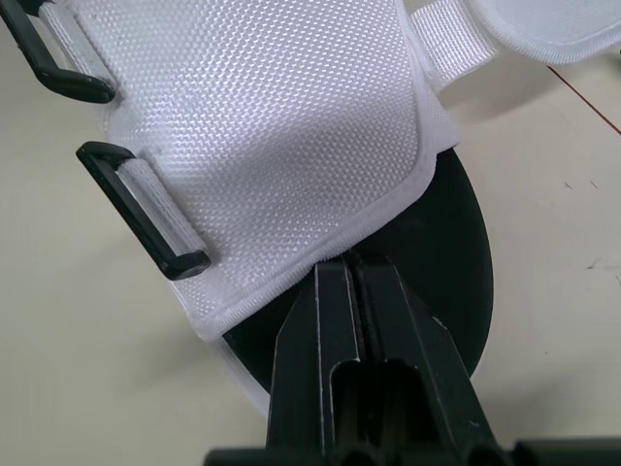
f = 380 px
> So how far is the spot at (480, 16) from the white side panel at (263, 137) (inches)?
~3.6 inches
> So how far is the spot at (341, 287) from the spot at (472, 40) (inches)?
~4.1 inches
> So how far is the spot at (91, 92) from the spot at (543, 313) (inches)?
~5.4 inches
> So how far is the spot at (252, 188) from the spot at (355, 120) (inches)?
~1.3 inches
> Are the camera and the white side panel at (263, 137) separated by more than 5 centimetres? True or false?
true
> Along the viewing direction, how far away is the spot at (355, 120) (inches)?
Its depth is about 3.8 inches.
